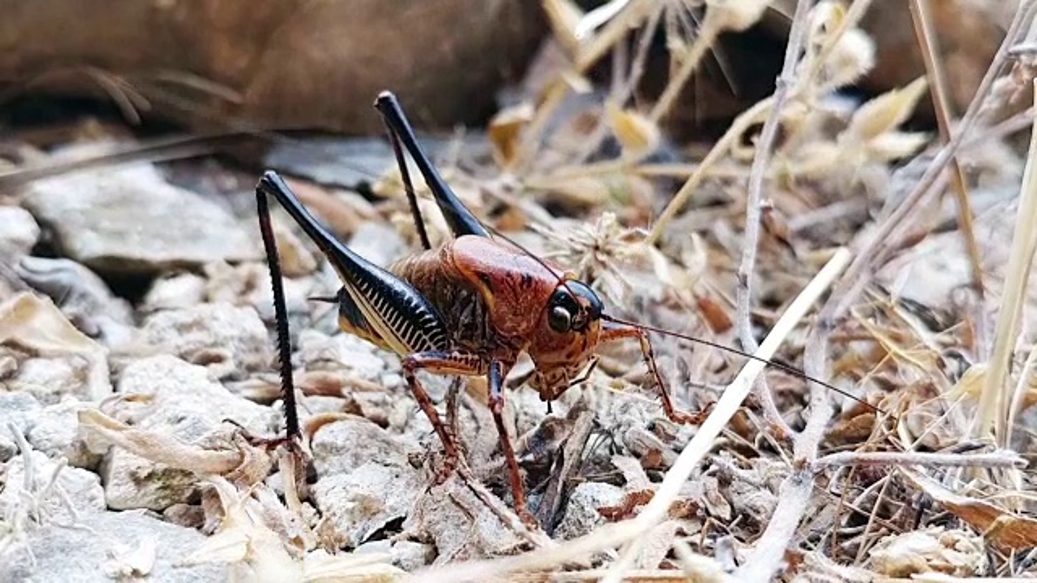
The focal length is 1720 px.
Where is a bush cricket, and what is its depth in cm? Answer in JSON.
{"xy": [460, 306], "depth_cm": 17.3}
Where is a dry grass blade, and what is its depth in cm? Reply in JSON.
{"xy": [159, 446], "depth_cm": 15.6}
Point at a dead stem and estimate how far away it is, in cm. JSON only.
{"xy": [922, 459], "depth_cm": 14.2}
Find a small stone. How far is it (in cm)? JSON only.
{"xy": [135, 221], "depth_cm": 21.8}
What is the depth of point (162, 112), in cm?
25.2
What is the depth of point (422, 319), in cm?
17.3
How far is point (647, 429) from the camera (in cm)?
17.1
